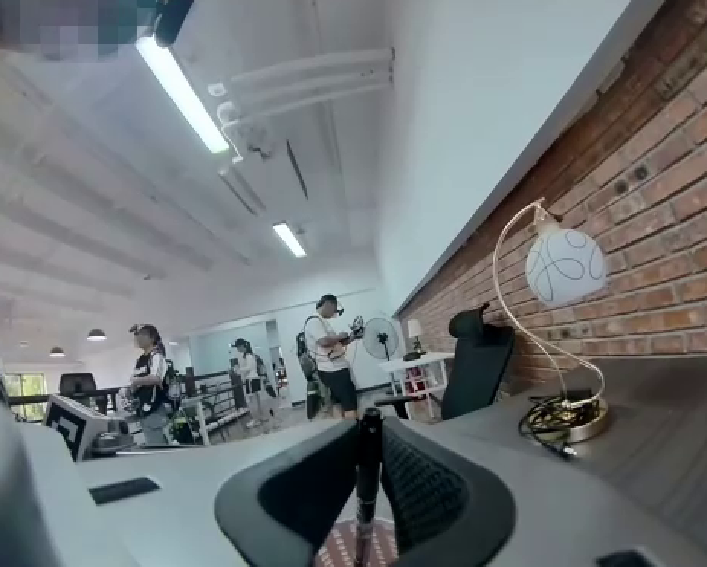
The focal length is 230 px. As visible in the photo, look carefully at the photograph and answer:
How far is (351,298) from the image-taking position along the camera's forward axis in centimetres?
499.5

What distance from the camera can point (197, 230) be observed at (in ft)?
11.878

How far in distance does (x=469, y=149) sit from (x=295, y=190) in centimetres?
212.1

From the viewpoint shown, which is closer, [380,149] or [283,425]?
[380,149]

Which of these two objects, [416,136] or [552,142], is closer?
[552,142]

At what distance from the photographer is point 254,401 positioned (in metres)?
3.804

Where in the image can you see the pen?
[364, 488]

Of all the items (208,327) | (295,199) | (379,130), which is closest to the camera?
(379,130)

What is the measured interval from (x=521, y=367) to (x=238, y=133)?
2561mm

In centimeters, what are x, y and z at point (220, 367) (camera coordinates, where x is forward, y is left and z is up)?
(502.4, 325.0, -196.3)

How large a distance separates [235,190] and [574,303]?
2.902 meters

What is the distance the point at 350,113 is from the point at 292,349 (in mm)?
4313

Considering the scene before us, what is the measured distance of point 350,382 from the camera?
6.836 ft

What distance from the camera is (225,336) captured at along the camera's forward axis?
5.217 meters

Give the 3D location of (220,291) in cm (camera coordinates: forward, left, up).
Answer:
(533.5, 326.1, -14.4)

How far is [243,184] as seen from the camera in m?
2.296

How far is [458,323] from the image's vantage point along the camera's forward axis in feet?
3.879

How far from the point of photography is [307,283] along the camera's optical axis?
5.178m
